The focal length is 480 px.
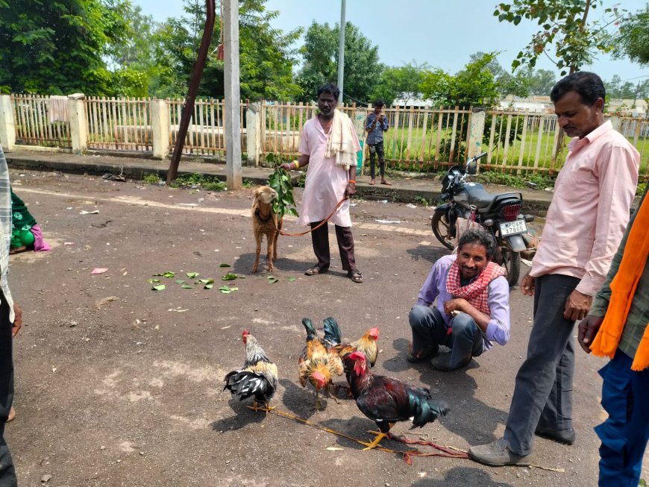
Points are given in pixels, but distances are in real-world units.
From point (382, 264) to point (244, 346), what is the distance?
2704mm

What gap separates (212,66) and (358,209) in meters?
16.3

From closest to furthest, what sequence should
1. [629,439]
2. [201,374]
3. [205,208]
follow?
[629,439]
[201,374]
[205,208]

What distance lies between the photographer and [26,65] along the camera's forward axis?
64.4 ft

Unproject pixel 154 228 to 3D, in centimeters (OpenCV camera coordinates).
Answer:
(-263, -23, 743)

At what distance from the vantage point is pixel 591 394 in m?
3.45

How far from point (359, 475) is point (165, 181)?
10.4m

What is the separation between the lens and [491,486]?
2520 mm

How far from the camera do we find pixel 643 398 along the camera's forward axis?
1736 mm

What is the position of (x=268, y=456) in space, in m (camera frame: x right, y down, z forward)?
(-0.32, 1.21, 2.71)

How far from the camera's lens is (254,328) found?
4.29 meters

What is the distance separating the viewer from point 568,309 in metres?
2.32

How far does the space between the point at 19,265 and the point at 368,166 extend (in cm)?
855

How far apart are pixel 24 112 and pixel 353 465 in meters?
16.9

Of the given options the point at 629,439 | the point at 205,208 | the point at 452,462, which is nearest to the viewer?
the point at 629,439

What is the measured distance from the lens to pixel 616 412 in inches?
71.2

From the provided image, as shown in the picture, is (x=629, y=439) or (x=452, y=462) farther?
(x=452, y=462)

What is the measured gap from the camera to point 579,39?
10.1 meters

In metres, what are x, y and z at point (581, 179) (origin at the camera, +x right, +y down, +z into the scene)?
(1.26, -0.31, 2.35)

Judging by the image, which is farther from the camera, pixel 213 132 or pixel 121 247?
pixel 213 132

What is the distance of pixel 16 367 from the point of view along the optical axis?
11.6 feet

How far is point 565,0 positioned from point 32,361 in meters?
11.2

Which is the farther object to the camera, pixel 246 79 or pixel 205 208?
pixel 246 79
